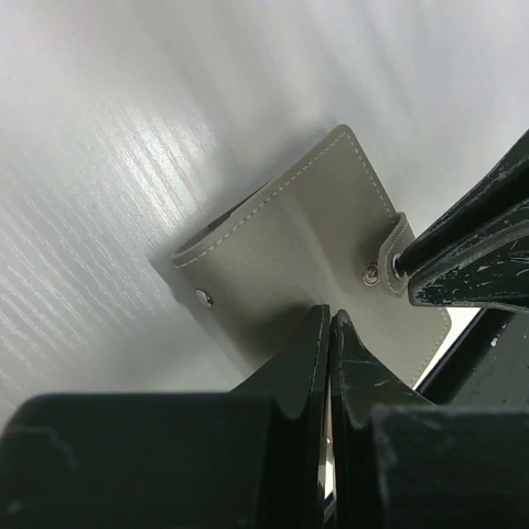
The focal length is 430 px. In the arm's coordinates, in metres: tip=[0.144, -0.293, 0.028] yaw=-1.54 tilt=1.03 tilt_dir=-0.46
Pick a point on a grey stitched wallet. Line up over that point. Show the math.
Grey stitched wallet: at (293, 250)
Spot straight below the gripper: (301, 315)
Offset right in the image: about -0.013 m
Offset up in the image: about 0.024 m
Image right, in the arm's axes = (cos(yaw), sin(yaw)) = (cos(-1.54), sin(-1.54)) = (0.031, -1.000)
Image up, in the arm's axes = (-sin(yaw), cos(yaw)) = (1.000, 0.031)
Move = offset right * image right + offset up * image up = -0.013 * (0.031, -1.000) + 0.024 * (1.000, 0.031) = (0.024, 0.014) m
Target = tip + move = (0.144, -0.293) + (0.024, 0.014) = (0.168, -0.279) m
Distance to move = sqrt(0.024^2 + 0.014^2) = 0.028 m
Lined up already (within 0.02 m)? 0.028 >= 0.02, so no
